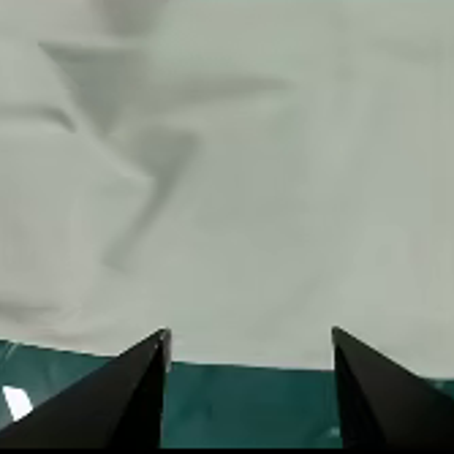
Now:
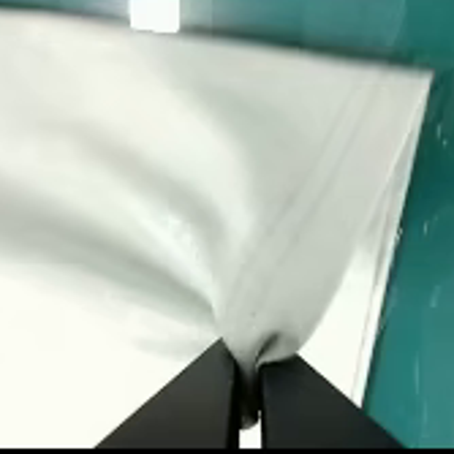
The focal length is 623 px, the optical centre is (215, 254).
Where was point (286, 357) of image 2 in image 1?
on the gripper
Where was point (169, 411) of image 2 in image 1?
on the gripper
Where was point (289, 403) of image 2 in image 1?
on the gripper
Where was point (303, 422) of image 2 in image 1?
on the gripper
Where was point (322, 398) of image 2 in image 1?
on the gripper
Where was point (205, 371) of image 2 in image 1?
on the gripper
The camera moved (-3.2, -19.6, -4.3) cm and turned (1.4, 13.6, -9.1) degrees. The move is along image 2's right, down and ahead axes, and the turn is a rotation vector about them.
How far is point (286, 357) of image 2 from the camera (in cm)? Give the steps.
In image 1: it moves with the camera, so can't triangulate
Depth by eye ~ 14.8 cm
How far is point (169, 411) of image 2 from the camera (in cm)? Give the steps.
In image 1: it moves with the camera, so can't triangulate
Depth by eye ~ 11.6 cm
